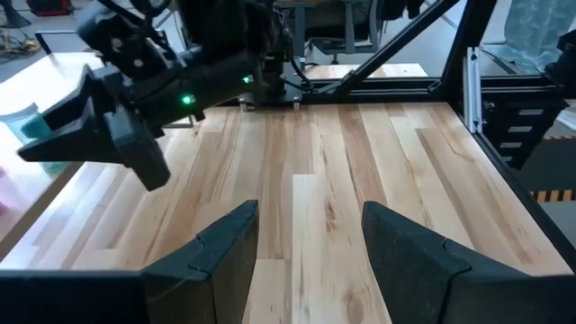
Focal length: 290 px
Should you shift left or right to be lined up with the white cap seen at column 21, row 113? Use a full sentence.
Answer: The lateral correction needed for the white cap seen at column 21, row 113 is to the left.
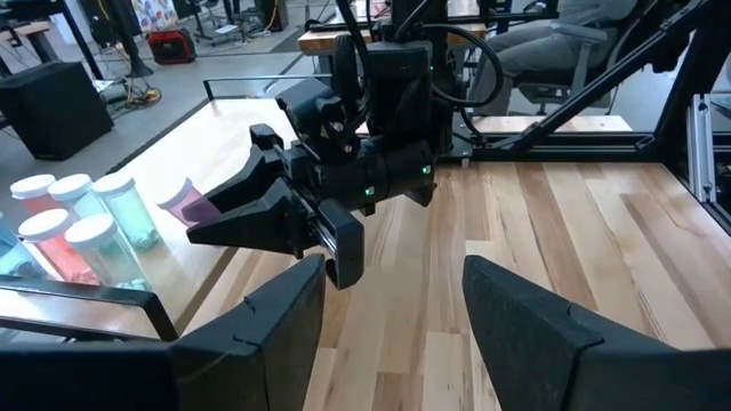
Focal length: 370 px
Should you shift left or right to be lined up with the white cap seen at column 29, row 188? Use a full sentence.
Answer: The lateral correction needed for the white cap seen at column 29, row 188 is to the left.
